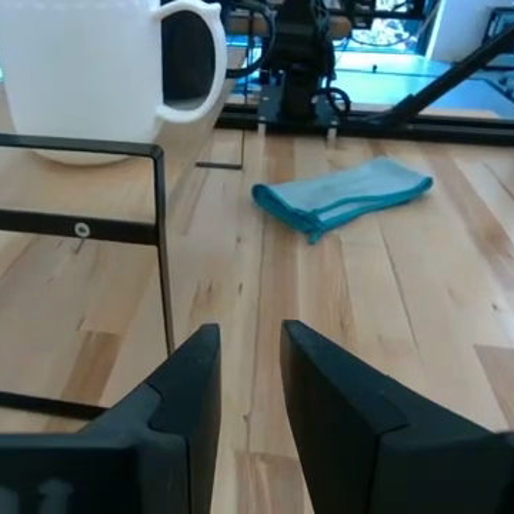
Looking down the gripper's axis, the fingertips are behind the white mug at (76,44) by 13.4 centimeters.
The gap from the gripper tips to the dark mug at (183,30) is around 20.8 centimeters.
For the fingers to line up with the white mug at (76,44), the hand should shift 7.0 centimeters left.
To face the white mug at (76,44) head-on, the arm should shift in its camera frame up.
